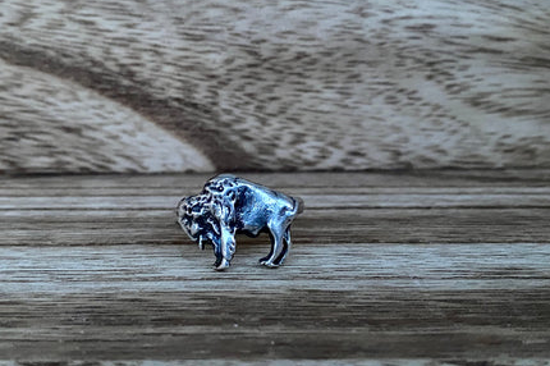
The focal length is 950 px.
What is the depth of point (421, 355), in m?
0.11
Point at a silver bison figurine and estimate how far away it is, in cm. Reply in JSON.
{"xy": [238, 216], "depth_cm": 13.2}
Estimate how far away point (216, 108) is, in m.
0.17
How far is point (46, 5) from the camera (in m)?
0.16
